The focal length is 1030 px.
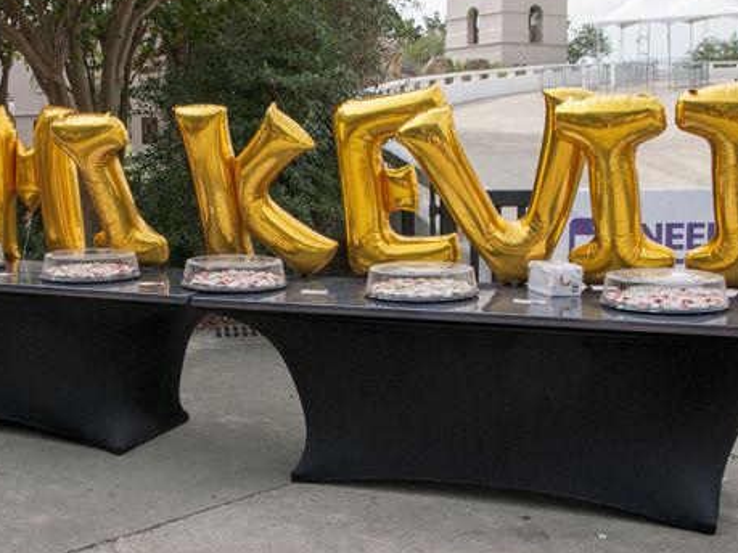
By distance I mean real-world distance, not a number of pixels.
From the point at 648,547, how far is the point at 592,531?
0.27 m

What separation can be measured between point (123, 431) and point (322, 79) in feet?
20.1

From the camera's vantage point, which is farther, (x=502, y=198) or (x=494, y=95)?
(x=494, y=95)

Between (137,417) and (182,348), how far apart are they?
54cm

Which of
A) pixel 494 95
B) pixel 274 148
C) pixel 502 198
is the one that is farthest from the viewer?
pixel 494 95

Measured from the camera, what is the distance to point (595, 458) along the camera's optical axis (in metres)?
4.86

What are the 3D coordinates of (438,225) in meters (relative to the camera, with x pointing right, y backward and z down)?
(0.69, -10.49, -0.51)

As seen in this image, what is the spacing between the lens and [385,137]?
17.6ft

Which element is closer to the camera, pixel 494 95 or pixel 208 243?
pixel 208 243

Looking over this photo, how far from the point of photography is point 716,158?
4.84 m

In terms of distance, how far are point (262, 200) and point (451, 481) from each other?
6.00 feet

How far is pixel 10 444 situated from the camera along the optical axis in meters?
5.95

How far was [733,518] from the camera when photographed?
4.91 meters

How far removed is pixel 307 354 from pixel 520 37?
62306mm

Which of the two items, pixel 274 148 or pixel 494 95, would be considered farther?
pixel 494 95

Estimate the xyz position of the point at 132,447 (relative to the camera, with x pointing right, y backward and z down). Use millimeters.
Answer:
(-1359, -5885, 985)

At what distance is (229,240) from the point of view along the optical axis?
18.9ft

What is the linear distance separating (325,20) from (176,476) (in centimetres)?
822

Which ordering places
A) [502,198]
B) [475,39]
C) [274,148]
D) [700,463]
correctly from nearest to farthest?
[700,463] < [274,148] < [502,198] < [475,39]

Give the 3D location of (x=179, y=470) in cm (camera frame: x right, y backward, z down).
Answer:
(-102, -554, 105)

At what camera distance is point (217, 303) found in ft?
16.6

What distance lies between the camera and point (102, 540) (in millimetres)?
4564

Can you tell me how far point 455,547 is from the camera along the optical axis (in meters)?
4.53
